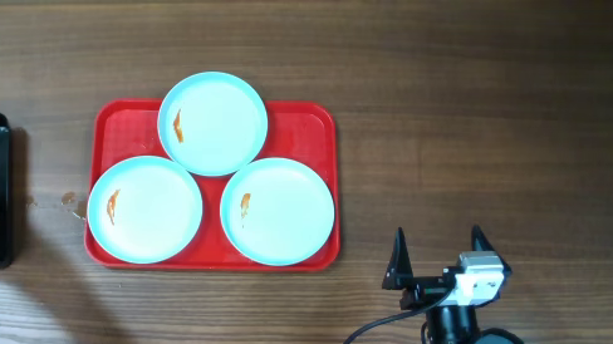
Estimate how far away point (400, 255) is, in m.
0.71
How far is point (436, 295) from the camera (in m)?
0.68
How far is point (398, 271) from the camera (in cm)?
69.0
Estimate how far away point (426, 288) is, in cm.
68.2
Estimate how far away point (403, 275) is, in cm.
68.8
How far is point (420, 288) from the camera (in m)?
0.68
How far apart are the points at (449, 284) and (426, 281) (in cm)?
2.7
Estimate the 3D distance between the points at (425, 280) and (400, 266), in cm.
3.3
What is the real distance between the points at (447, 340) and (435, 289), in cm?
6.1
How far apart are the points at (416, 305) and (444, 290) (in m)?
0.05
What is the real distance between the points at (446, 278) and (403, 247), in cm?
6.2
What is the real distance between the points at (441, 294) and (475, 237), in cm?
11.1
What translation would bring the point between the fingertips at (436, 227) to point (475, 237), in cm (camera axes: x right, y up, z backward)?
4.9, -1.3, 0.4
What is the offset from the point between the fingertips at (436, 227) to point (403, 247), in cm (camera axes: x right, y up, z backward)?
-5.2, -2.5, 2.9
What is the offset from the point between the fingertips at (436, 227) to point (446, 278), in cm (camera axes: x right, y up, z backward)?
-1.0, -6.0, 5.9
